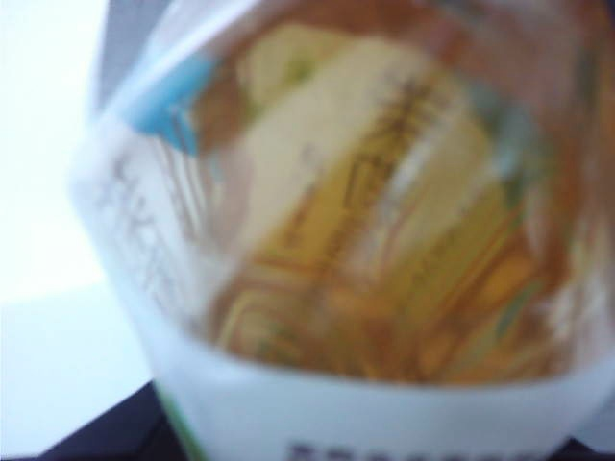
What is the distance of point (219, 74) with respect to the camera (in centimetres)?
22.4

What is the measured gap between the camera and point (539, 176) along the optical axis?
22.0cm

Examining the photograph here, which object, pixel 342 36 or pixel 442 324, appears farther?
pixel 342 36

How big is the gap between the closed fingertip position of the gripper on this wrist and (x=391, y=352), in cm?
3.8

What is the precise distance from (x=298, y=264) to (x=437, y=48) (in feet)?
0.448

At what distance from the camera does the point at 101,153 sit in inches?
9.15

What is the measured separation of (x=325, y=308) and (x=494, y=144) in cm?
13.4

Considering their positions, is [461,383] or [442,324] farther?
[442,324]

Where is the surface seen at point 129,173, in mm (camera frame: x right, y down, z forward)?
(-93, -29, 220)

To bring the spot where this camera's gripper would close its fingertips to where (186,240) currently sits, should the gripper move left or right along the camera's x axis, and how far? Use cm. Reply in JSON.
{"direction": "left", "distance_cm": 5.9}

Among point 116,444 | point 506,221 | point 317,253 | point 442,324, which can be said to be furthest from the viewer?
point 506,221

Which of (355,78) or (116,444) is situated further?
(355,78)

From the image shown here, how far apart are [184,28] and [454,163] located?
0.165 metres

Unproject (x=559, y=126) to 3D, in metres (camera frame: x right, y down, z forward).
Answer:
(0.125, -0.054, 0.225)

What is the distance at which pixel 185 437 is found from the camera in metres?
0.078

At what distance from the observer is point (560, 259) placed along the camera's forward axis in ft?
0.673

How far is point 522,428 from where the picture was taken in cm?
7.4

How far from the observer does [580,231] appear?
0.212 metres

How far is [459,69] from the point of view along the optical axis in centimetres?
22.7

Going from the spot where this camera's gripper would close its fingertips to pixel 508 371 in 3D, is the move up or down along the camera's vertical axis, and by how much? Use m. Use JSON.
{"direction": "down", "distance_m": 0.023}

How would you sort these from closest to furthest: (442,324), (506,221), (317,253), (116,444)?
1. (116,444)
2. (442,324)
3. (317,253)
4. (506,221)

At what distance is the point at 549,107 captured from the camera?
22.5cm

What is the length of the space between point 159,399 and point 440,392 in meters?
0.053

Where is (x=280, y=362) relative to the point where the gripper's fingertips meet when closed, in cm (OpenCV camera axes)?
(-0.7, -0.7, -4.8)

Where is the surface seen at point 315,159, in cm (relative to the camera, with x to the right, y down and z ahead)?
(0.0, -3.5, 21.5)

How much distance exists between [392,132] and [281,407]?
7.30 inches
